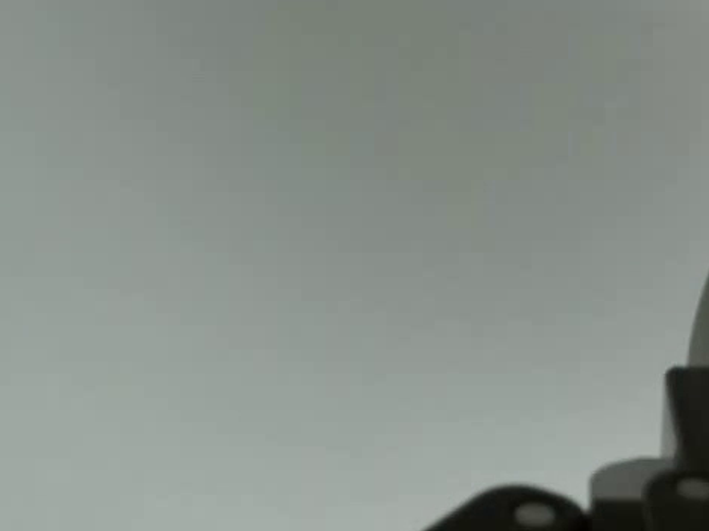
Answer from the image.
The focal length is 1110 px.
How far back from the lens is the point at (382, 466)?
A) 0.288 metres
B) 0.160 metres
A
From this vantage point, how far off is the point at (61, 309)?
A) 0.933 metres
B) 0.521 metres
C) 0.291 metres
C
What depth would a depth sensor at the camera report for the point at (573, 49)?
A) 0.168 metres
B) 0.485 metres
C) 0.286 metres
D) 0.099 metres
C
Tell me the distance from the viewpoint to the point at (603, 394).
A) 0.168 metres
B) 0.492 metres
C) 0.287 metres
C
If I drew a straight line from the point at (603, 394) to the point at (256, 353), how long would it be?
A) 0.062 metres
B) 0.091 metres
B
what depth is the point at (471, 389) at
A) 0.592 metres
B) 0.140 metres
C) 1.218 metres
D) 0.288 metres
D
